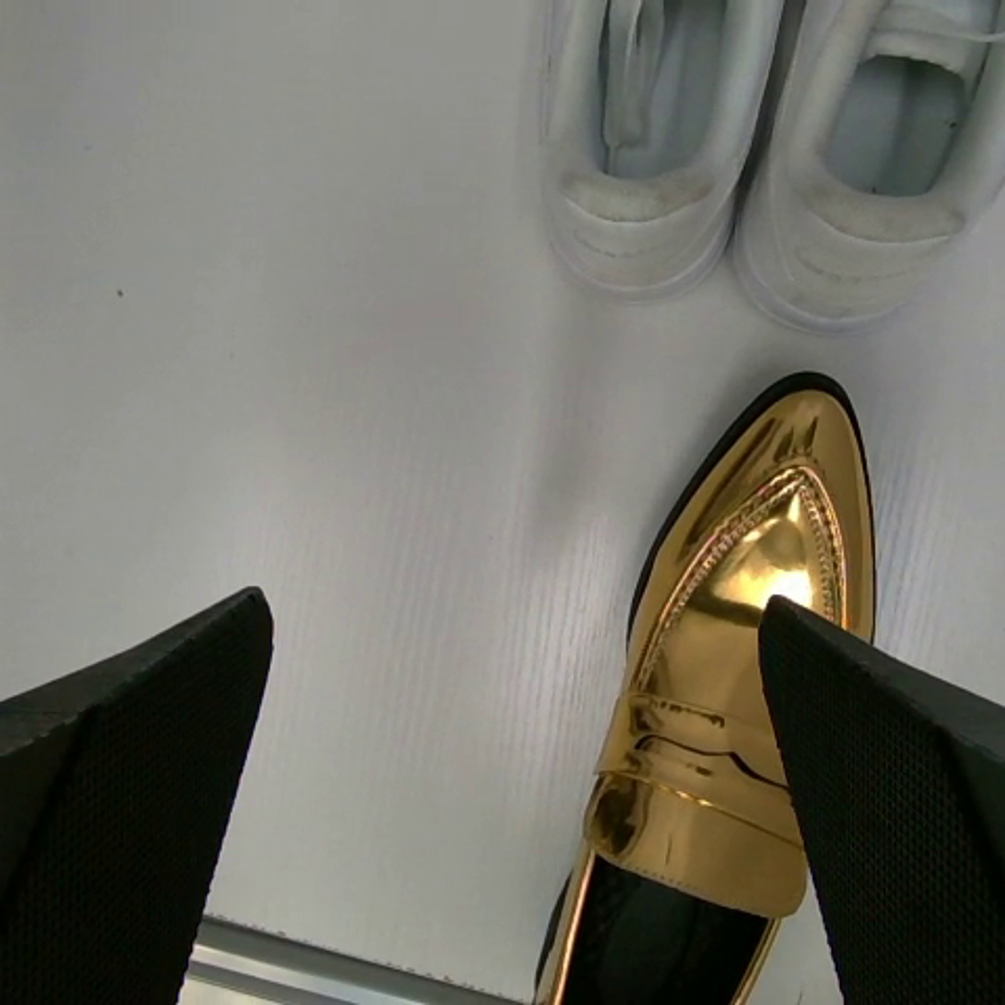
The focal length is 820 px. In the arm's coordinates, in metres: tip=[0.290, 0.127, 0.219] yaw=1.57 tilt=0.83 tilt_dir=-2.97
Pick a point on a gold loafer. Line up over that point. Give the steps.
Gold loafer: pixel (683, 884)
Spot straight below the gripper: (607, 517)
Offset right in the picture: about 0.033 m
Offset up in the picture: about -0.109 m
Picture right, in the arm's axes = (cos(yaw), sin(yaw)) = (cos(1.57), sin(1.57)) = (0.001, 1.000)
Picture up, in the arm's axes = (-sin(yaw), cos(yaw)) = (-1.000, 0.001)
Move = offset right * picture right + offset up * picture up = 0.033 * (0.001, 1.000) + (-0.109) * (-1.000, 0.001) = (0.109, 0.033) m
New position = tip + move = (0.290, 0.127) + (0.109, 0.033) = (0.399, 0.160) m
Distance to move = sqrt(0.109^2 + 0.033^2) = 0.114 m
Lined up before moving (within 0.02 m)? 0.114 >= 0.02, so no
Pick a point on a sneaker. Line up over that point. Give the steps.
Sneaker: pixel (911, 95)
Spot straight below the gripper: (607, 517)
Offset right in the picture: about 0.109 m
Offset up in the picture: about 0.155 m
Picture right, in the arm's axes = (cos(yaw), sin(yaw)) = (cos(1.57), sin(1.57)) = (0.001, 1.000)
Picture up, in the arm's axes = (-sin(yaw), cos(yaw)) = (-1.000, 0.001)
Move = offset right * picture right + offset up * picture up = 0.109 * (0.001, 1.000) + 0.155 * (-1.000, 0.001) = (-0.155, 0.109) m
New position = tip + move = (0.290, 0.127) + (-0.155, 0.109) = (0.135, 0.236) m
Distance to move = sqrt((-0.155)^2 + 0.109^2) = 0.189 m
Lined up before moving (within 0.02 m)? 0.189 >= 0.02, so no
